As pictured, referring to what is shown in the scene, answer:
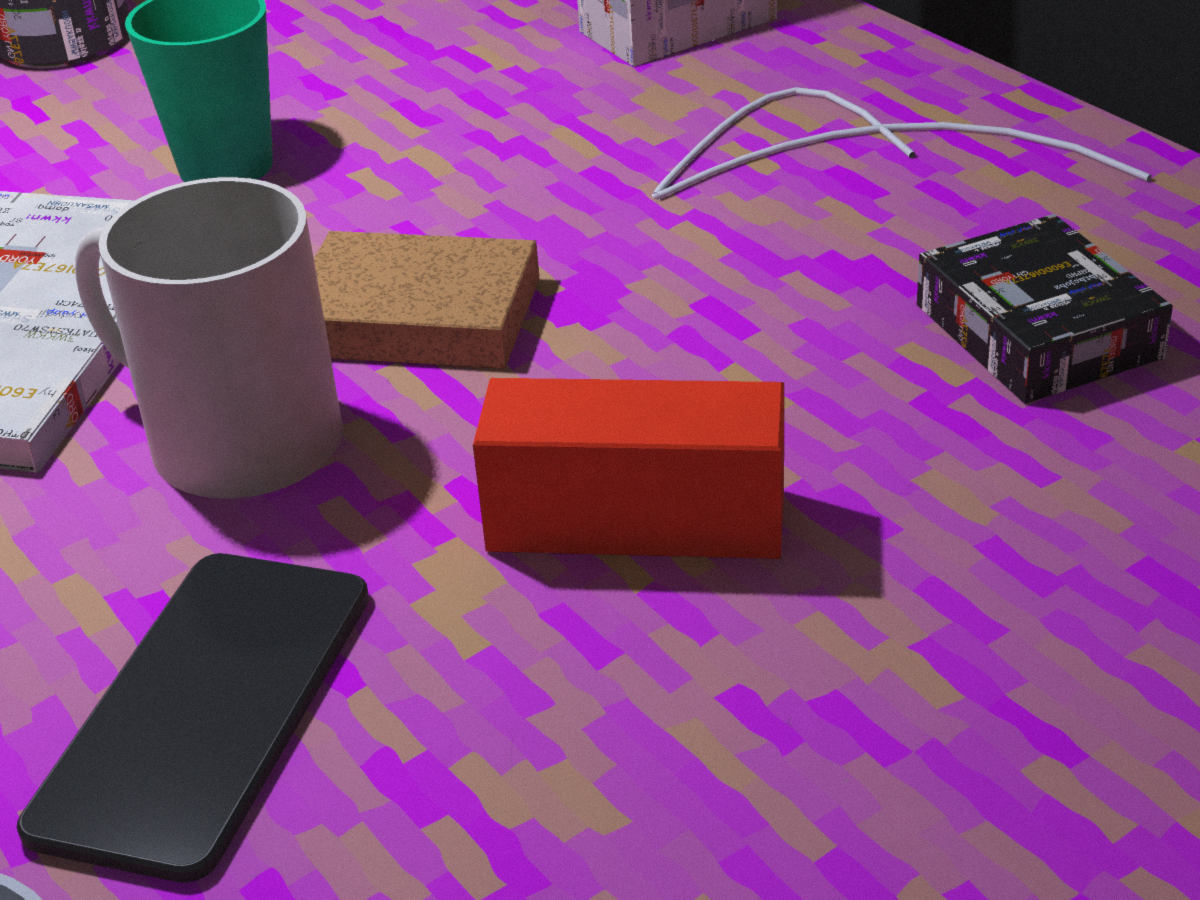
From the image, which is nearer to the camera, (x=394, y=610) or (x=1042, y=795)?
(x=1042, y=795)

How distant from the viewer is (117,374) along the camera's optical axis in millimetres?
870

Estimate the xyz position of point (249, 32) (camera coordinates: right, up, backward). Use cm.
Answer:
(-17.6, 20.9, -95.4)

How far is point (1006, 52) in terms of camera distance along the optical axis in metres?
1.228

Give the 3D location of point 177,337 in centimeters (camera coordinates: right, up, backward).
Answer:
(-16.5, 4.4, -74.4)

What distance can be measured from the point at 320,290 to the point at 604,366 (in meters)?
0.137

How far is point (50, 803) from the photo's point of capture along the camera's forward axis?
650mm

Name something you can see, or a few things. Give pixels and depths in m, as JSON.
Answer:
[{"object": "phone", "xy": [195, 719], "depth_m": 0.678}, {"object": "box", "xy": [425, 297], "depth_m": 0.865}]

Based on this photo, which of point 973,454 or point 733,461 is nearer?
point 733,461

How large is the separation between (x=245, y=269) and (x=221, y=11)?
317 mm

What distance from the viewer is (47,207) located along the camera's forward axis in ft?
3.153

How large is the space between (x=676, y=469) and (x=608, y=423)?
0.032 metres

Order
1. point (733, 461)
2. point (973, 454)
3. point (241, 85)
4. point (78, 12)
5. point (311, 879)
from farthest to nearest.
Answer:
point (78, 12), point (241, 85), point (973, 454), point (733, 461), point (311, 879)

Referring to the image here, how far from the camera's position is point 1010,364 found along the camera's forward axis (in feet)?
2.666

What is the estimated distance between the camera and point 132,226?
30.74 inches

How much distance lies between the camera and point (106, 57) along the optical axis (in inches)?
44.85

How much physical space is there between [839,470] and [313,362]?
0.725 ft

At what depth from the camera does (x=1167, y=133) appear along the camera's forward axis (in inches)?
45.02
